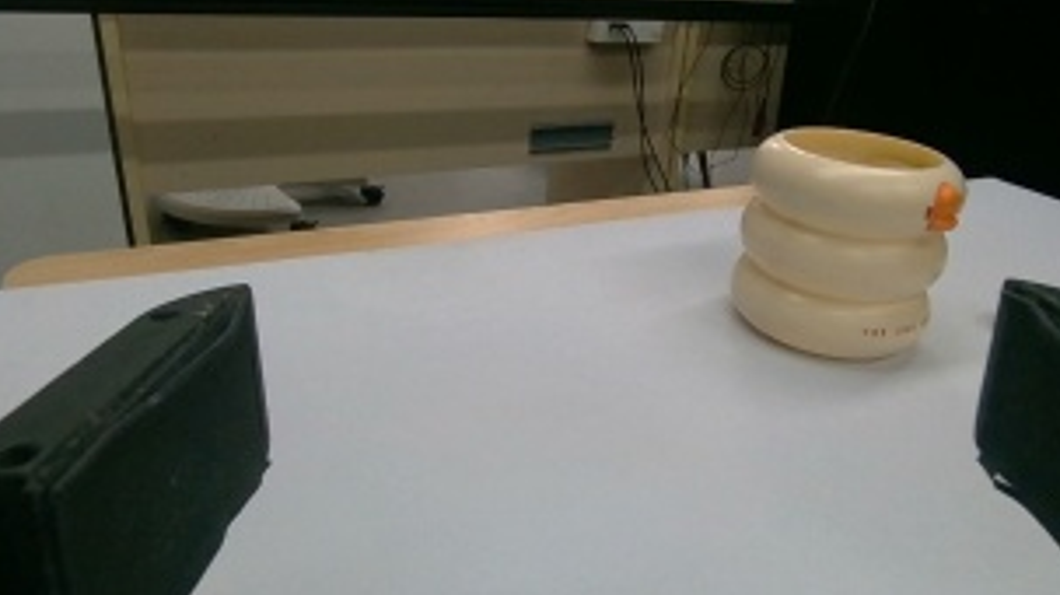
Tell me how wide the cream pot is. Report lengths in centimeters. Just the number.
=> 9.8
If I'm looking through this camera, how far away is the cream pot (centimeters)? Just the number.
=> 35.6
